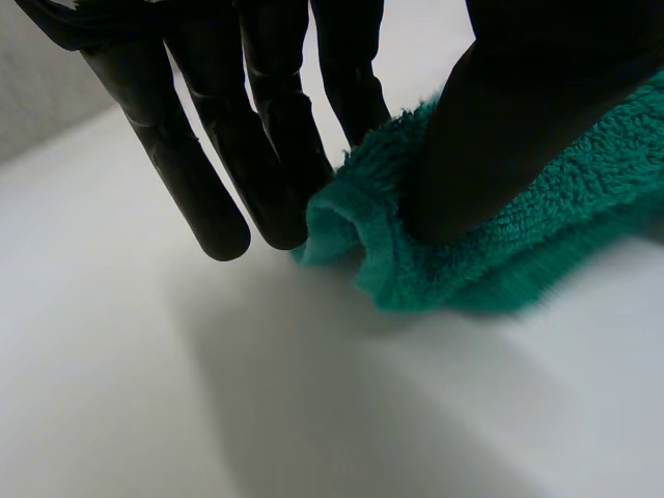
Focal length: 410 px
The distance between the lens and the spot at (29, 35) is 48.1 centimeters.
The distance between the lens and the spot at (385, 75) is 36.8 centimeters.
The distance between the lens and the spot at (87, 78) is 53.3 centimeters.
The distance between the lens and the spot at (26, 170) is 45.1 centimeters.
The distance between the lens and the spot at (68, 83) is 52.4 centimeters.
